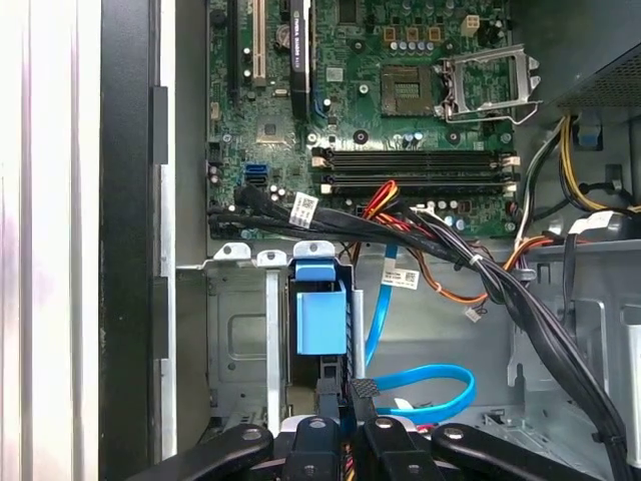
Prompt: Which of the spot at (68, 110) and the disk near (321, 317) is at the front, depth-wise?
Response: The disk near (321, 317).

Prompt: Give the depth of the spot at (418, 461) relative to the camera. (Unit: centimeters)
Response: 9.1 cm.

Prompt: If I'm looking through this camera, how far away is the spot at (30, 256)? (Unit: centimeters)
Response: 32.0 cm.

